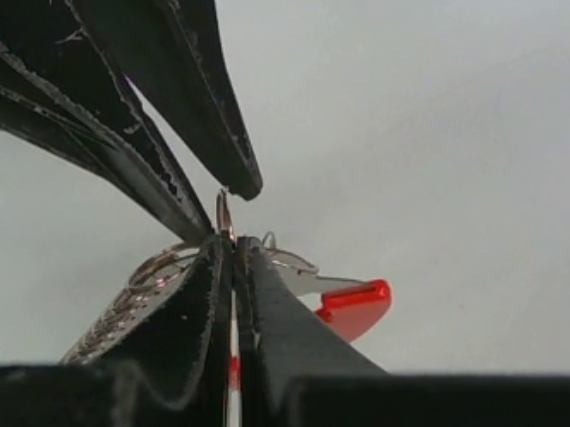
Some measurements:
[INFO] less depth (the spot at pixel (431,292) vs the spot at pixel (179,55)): The spot at pixel (179,55)
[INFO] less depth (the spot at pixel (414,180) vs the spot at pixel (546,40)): The spot at pixel (414,180)
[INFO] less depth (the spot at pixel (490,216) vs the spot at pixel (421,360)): The spot at pixel (421,360)
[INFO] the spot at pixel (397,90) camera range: 540 millimeters
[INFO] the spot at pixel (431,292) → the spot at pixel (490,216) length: 86 millimeters
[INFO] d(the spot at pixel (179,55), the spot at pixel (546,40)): 568 millimeters
